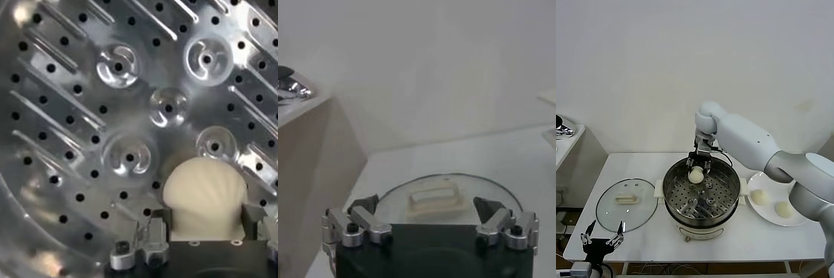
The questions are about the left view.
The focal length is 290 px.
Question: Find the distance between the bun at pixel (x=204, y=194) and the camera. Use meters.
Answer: 0.220 m

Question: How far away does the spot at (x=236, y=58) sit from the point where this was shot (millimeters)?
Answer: 236 mm

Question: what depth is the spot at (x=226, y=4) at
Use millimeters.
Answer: 234 mm

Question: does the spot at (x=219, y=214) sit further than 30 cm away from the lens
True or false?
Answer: false

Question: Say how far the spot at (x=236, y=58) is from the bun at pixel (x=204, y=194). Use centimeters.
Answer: 11.6 cm

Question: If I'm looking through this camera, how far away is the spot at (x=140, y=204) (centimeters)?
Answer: 24.9 cm

